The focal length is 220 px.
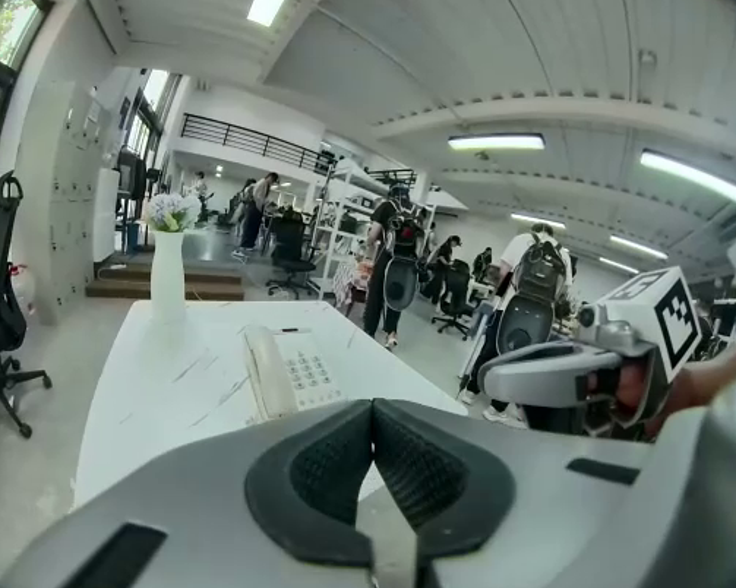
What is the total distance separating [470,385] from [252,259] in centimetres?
340.9

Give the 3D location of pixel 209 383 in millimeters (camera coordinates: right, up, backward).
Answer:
(-303, -171, -353)

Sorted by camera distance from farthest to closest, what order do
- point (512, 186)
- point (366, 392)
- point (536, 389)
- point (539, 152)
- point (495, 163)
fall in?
point (512, 186) > point (495, 163) > point (539, 152) > point (366, 392) > point (536, 389)

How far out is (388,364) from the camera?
0.598m

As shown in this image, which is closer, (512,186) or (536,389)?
(536,389)

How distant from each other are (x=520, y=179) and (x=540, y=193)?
722 millimetres

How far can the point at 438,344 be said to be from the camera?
8.998 feet

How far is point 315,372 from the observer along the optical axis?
0.431 meters

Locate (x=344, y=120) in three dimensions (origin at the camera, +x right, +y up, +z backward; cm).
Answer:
(-37.9, 276.5, -299.3)

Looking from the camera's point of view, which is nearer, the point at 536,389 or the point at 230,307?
the point at 536,389

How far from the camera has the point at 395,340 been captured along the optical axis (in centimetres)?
245.6

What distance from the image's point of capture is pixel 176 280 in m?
0.472

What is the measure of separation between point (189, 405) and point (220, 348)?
0.188 meters

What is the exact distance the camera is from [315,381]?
412mm

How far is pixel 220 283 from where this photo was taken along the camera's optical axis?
8.164 feet

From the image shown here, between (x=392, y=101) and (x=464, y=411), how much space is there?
3472 mm

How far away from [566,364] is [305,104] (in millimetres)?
3786

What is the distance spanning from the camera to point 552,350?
156 mm

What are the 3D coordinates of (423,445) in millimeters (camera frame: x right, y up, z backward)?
(22, -62, -77)

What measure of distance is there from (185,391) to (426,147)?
14.533 feet

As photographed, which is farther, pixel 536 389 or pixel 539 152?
pixel 539 152

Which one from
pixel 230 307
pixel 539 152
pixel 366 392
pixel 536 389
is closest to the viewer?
pixel 536 389

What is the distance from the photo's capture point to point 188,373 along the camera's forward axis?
1.156ft
